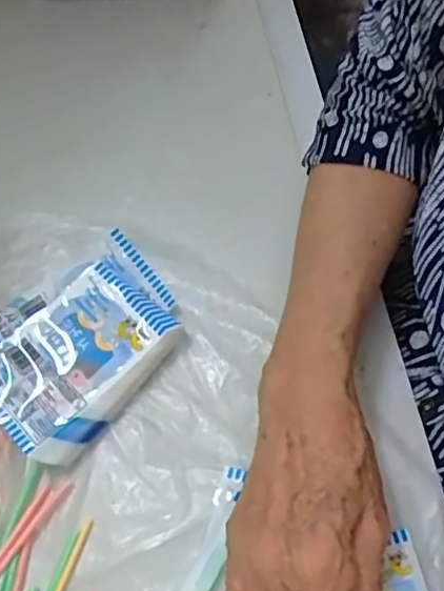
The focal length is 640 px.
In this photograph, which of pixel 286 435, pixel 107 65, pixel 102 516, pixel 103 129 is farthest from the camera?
pixel 103 129

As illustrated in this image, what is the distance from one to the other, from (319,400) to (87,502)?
15.1cm

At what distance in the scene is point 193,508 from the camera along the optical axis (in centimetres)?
35.1

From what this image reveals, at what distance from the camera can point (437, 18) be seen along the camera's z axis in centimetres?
31.2

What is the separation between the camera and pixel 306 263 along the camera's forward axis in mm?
343

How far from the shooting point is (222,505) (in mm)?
347

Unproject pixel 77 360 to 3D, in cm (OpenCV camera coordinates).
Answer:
(-8.5, 3.8, 38.1)

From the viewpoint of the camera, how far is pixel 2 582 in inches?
13.45

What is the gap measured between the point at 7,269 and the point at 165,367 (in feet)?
0.378

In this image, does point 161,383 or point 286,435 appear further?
point 161,383

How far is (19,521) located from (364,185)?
0.263 m

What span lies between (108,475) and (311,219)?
0.601 feet

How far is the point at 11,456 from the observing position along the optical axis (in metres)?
0.374

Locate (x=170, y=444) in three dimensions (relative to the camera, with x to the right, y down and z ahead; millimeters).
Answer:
(-29, 86, 367)

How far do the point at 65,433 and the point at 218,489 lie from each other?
0.299 ft

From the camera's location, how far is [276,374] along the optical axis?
32.0cm

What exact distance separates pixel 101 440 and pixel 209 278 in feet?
0.387

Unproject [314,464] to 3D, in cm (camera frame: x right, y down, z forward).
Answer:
(4.1, 7.6, 28.3)

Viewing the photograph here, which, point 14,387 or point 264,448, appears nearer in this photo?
point 264,448

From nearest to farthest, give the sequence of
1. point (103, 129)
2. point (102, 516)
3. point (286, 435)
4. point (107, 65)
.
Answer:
point (286, 435) < point (102, 516) < point (107, 65) < point (103, 129)

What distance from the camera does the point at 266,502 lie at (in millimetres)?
287

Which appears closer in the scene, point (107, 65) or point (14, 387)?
point (14, 387)

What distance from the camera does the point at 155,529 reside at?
348 mm
